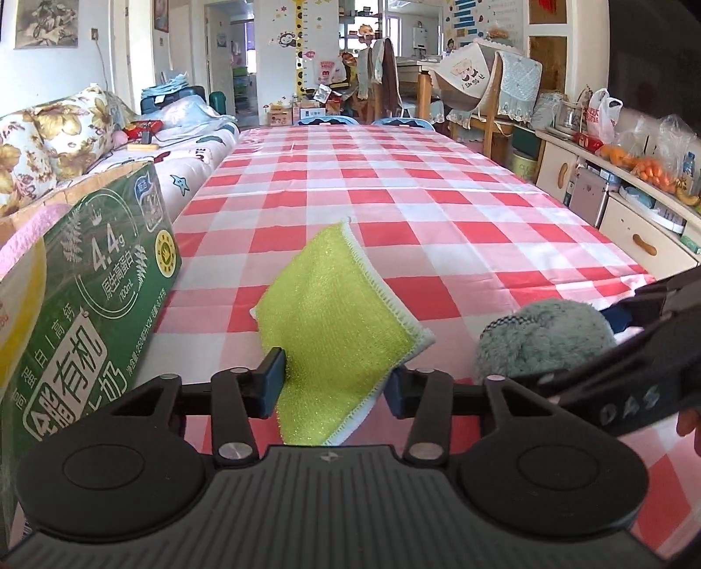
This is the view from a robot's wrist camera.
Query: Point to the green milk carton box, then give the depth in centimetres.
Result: 88,280, 13.5 cm
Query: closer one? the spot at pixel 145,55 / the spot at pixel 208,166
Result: the spot at pixel 208,166
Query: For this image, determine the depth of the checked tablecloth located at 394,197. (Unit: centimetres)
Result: approximately 42.2 cm
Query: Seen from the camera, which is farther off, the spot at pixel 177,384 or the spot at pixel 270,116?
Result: the spot at pixel 270,116
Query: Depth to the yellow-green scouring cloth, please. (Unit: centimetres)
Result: approximately 13.1 cm
